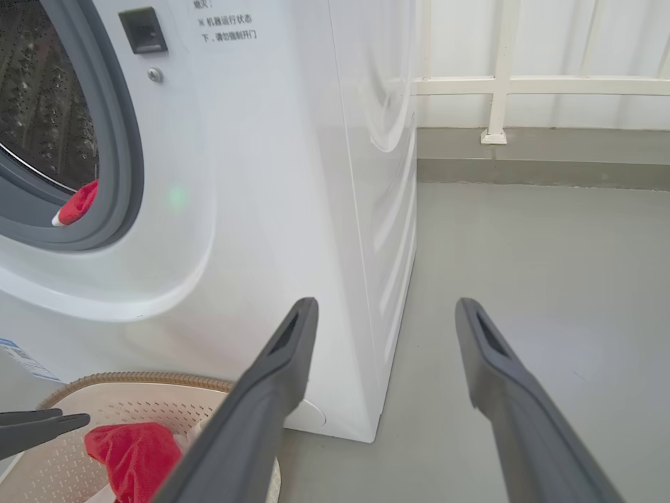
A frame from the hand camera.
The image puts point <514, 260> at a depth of 24.8 in.
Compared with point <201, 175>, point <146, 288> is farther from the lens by 4.4 in.
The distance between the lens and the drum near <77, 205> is 12.4 in.
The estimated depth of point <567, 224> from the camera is 26.7 in.
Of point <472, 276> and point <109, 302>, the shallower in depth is point <109, 302>.
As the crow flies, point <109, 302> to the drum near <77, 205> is 4.5 in.
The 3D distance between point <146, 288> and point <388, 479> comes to 13.2 in.
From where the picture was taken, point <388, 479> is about 15.6 in away.
